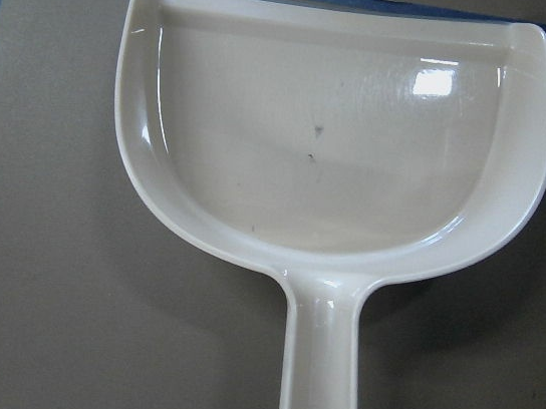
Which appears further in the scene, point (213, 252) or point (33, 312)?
point (33, 312)

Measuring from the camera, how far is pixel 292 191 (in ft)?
0.86

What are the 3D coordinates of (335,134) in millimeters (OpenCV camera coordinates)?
(36, -40, 268)

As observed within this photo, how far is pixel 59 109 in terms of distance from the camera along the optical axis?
276 mm

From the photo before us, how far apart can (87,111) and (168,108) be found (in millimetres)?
49

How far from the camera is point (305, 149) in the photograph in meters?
0.27

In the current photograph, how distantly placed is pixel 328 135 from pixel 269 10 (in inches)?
3.36

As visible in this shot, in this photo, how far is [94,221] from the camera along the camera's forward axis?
10.42 inches

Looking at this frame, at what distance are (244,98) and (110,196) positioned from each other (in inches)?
3.75

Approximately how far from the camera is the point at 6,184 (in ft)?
0.88

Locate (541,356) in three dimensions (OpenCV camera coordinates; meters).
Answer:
(0.146, 0.083, 0.254)

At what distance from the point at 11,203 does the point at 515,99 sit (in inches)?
11.66

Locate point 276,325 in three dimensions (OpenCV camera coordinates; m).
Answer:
(0.002, 0.066, 0.255)

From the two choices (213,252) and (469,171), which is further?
(469,171)

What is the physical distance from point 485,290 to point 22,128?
0.922 feet

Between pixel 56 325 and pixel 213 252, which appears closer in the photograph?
pixel 213 252

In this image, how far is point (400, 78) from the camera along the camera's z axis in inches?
10.80

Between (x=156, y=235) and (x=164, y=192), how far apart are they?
0.03m

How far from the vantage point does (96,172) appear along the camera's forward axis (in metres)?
0.27

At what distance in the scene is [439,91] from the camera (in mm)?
274

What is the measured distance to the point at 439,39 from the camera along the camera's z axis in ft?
0.91
